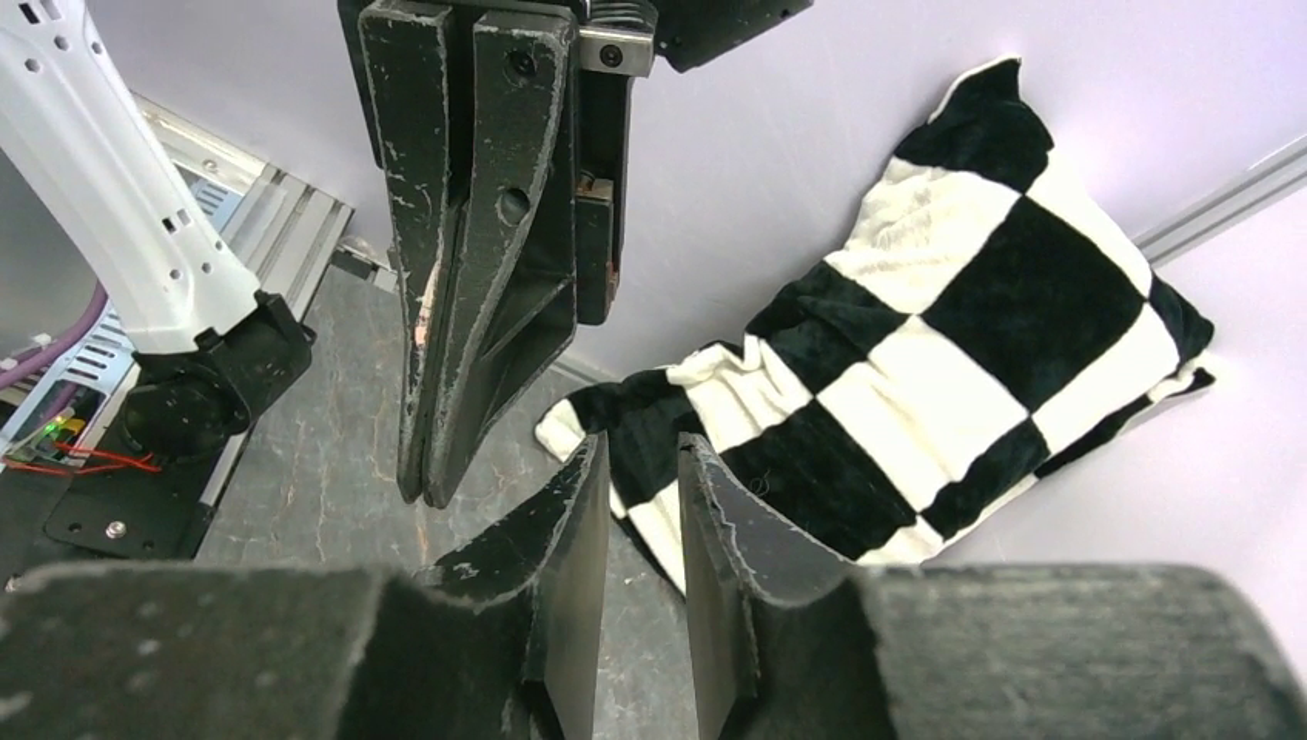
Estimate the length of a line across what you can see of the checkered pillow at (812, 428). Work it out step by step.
True size ~ 54.6 cm
Opposite edges: (648, 549), (1103, 216)
Apparent size = sqrt((1103 - 648)**2 + (549 - 216)**2) = 564 px
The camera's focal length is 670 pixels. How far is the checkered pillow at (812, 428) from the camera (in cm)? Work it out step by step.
Distance = focal length * true size / apparent size = 670 * 54.6 / 564 = 64.9 cm
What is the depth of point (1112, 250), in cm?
61.0
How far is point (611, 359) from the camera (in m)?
0.893
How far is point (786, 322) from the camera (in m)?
0.715
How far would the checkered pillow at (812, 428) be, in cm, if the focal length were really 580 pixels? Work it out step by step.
Distance = focal length * true size / apparent size = 580 * 54.6 / 564 = 56.1 cm
